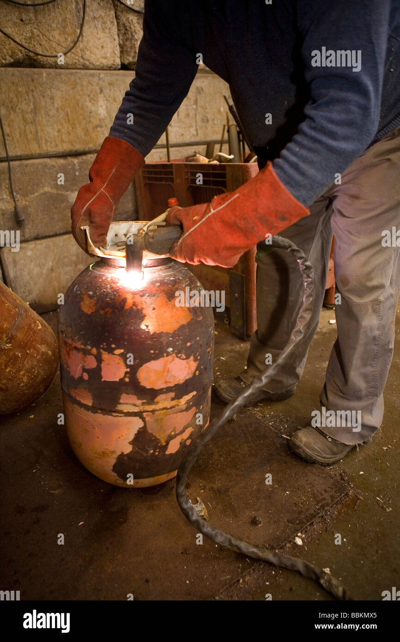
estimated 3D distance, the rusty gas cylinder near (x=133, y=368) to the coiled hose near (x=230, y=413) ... 20.0 cm
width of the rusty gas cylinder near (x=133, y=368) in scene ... 29.1 cm
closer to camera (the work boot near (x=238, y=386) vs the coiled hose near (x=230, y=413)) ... the coiled hose
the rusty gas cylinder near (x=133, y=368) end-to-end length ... 51.1 cm
